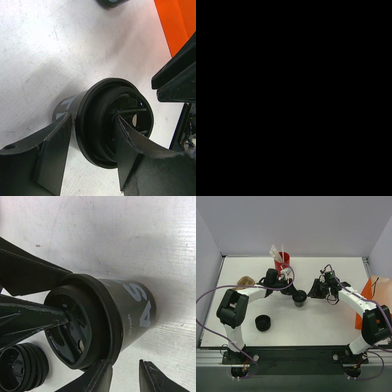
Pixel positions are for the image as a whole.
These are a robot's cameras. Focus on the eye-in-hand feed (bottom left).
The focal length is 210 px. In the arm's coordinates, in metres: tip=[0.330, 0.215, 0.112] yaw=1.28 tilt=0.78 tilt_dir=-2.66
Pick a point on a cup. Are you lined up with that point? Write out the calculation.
Cup: at (115, 315)
Where the gripper would land if it went straight down: (177, 316)
Offset right in the image: about -0.012 m
Offset up in the image: about 0.023 m
Image right, in the arm's axes = (cos(yaw), sin(yaw)) = (cos(1.28), sin(1.28)) = (0.287, 0.958)
Image up, in the arm's axes = (-sin(yaw), cos(yaw)) = (-0.958, 0.287)
Move = offset right * image right + offset up * image up = -0.012 * (0.287, 0.958) + 0.023 * (-0.958, 0.287) = (-0.025, -0.005) m
Target = tip + move = (0.330, 0.215) + (-0.025, -0.005) = (0.305, 0.210) m
Length of the move = sqrt((-0.025)^2 + (-0.005)^2) = 0.025 m
Lined up (within 0.02 m)? 0.025 >= 0.02, so no
